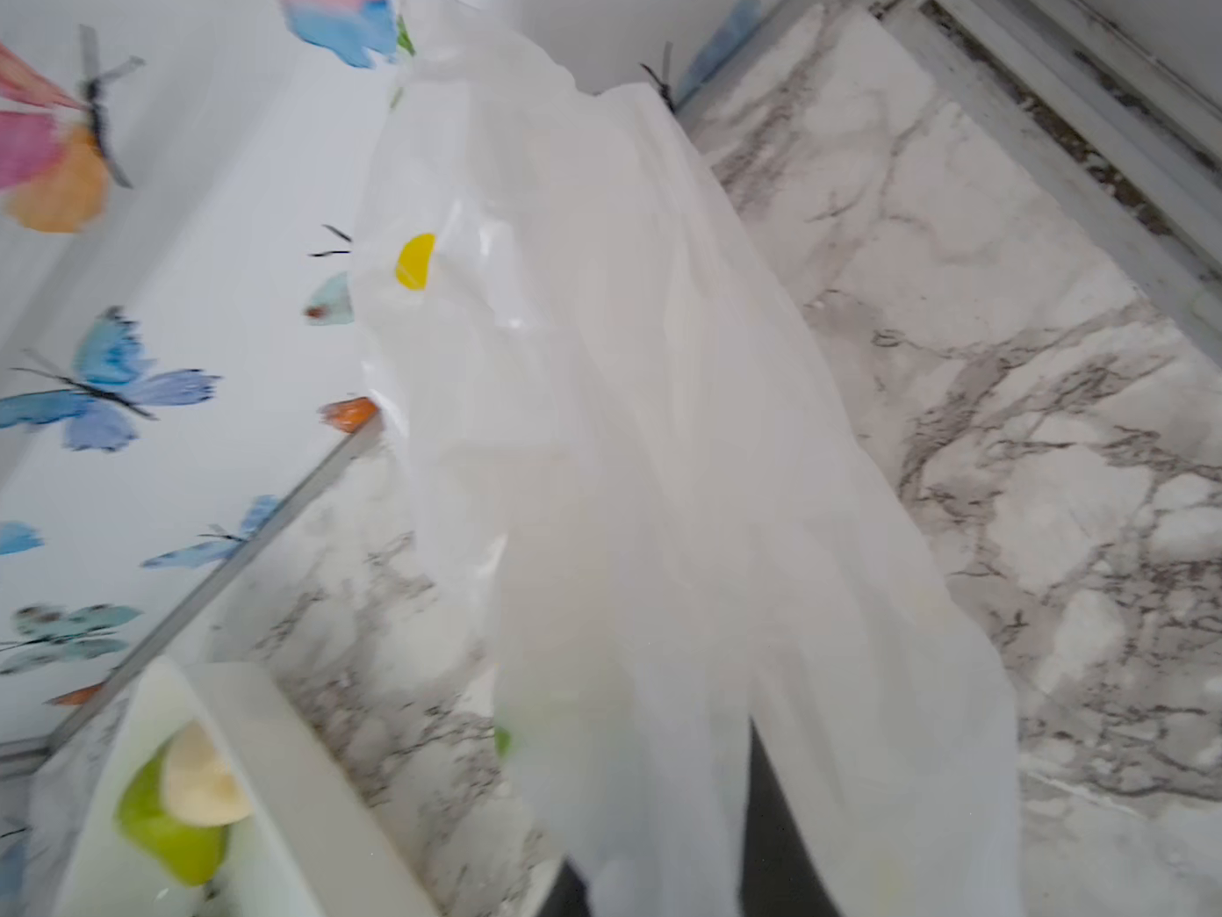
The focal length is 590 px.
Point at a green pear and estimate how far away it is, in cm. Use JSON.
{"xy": [185, 848], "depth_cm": 41.3}
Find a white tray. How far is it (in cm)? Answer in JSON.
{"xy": [314, 870], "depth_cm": 30.6}
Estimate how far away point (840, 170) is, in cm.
30.4
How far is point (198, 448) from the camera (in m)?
0.46
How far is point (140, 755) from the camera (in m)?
0.43
